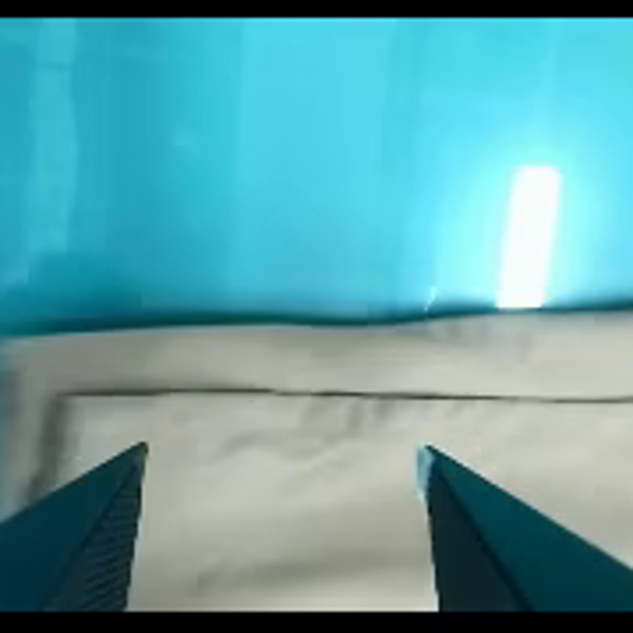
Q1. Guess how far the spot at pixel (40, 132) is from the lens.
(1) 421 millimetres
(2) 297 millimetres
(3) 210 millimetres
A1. 3

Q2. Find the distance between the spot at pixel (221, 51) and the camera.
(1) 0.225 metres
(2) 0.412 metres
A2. 1

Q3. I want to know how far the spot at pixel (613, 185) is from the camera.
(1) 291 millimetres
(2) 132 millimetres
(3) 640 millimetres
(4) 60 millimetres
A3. 1

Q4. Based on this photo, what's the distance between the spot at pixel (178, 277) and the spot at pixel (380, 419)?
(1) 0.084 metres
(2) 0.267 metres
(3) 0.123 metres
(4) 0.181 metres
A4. 1

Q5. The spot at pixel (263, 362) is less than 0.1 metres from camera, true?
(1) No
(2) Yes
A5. 1

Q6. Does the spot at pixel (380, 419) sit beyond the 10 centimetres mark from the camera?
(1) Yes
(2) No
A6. 1

